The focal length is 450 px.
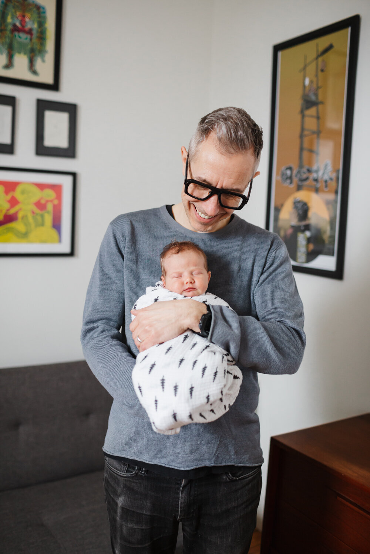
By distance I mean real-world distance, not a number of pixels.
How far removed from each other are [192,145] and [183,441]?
729mm

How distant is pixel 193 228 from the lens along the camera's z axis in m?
1.21

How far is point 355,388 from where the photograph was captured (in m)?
1.86

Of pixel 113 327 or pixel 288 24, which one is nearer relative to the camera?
pixel 113 327

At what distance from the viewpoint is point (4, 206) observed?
2180 mm

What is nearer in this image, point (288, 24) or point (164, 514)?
point (164, 514)

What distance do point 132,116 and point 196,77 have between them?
510 millimetres

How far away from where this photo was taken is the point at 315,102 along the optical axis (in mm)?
2006

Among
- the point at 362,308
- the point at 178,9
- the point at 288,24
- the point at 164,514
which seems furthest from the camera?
the point at 178,9

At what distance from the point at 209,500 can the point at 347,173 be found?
1.37 m

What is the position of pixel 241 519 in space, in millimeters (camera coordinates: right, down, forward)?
(143, 620, 1153)

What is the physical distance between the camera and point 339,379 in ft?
6.35

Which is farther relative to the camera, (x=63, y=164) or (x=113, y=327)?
(x=63, y=164)

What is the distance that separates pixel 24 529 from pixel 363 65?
2290 millimetres

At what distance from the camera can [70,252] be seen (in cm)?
237

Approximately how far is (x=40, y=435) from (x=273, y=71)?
2.11 metres

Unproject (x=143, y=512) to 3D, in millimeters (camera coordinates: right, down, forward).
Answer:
(-103, 580, 1113)

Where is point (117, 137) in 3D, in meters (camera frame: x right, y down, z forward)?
(-0.37, -0.76, 2.45)

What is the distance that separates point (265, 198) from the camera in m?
2.36

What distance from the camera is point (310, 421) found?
6.86 ft

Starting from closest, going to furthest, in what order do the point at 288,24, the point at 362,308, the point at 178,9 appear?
1. the point at 362,308
2. the point at 288,24
3. the point at 178,9

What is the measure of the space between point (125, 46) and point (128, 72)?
130 millimetres

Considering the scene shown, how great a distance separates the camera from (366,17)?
176 centimetres
